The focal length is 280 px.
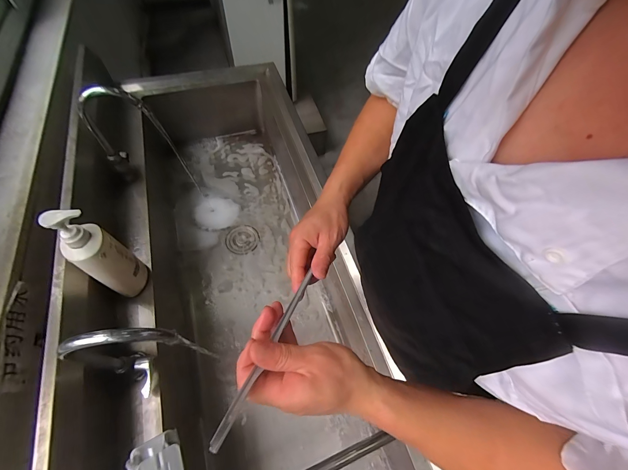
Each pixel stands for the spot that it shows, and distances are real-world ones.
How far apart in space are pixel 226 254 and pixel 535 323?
0.83 meters

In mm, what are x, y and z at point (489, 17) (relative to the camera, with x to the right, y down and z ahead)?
(122, -150, 197)

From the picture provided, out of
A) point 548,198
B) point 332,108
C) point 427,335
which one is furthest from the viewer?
point 332,108

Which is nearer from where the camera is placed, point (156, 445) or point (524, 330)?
point (524, 330)

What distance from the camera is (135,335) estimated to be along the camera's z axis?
36.8 cm

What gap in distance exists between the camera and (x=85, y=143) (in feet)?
2.15

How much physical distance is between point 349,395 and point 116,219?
753 mm

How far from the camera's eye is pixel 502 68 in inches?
7.28

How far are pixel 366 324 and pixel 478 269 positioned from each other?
1.396ft

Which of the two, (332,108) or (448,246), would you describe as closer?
(448,246)

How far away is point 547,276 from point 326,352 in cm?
18.3

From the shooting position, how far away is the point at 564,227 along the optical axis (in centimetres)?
15.5

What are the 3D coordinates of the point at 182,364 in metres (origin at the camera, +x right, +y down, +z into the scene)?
(-0.321, 0.317, 0.696)

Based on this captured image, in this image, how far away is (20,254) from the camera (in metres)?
0.53

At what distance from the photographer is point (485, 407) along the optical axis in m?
0.28

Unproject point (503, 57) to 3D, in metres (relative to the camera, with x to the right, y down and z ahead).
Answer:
(0.123, -0.116, 0.185)

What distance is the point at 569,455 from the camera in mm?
250

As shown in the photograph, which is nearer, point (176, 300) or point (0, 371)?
point (0, 371)

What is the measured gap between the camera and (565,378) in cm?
18.0

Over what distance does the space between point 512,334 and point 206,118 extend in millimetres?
1091

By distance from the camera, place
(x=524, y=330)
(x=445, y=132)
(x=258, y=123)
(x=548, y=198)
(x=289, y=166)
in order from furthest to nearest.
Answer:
(x=258, y=123), (x=289, y=166), (x=445, y=132), (x=524, y=330), (x=548, y=198)

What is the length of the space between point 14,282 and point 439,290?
684 millimetres

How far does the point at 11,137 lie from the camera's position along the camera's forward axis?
0.65 meters
